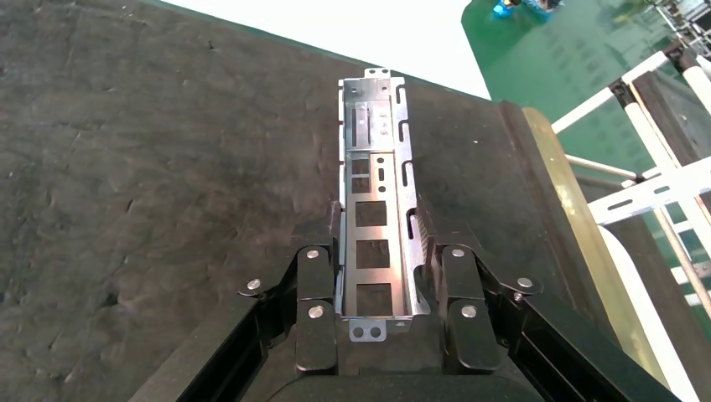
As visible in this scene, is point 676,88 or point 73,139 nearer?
point 73,139

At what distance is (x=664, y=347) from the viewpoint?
38.0cm

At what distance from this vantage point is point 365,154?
0.611 feet

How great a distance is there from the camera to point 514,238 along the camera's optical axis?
268 millimetres

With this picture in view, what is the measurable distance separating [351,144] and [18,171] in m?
0.137

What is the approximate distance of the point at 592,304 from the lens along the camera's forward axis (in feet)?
0.889

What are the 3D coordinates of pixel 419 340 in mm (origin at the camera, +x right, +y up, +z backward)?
(34, -72, -193)

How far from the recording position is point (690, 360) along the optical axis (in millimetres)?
1122

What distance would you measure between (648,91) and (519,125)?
674 mm

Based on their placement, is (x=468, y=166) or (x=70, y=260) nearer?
(x=70, y=260)

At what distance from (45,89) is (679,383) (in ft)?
1.807

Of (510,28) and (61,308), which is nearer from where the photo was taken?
(61,308)

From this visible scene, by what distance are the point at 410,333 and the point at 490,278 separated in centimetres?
9.4

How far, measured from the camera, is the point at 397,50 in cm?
48.9

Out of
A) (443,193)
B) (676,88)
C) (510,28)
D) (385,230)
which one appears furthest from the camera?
(510,28)

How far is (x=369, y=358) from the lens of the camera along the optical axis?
17.6cm

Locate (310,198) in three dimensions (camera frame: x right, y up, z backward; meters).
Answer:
(-0.025, 0.004, -0.196)

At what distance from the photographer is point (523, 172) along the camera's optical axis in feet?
1.005

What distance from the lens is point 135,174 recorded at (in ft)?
0.516

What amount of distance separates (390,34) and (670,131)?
2.114 ft

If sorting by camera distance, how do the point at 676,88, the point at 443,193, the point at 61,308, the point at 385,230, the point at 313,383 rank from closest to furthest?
1. the point at 313,383
2. the point at 61,308
3. the point at 385,230
4. the point at 443,193
5. the point at 676,88

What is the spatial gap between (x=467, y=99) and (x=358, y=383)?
0.288 m

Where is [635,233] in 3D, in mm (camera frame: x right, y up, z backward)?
(1004, -100, -1298)
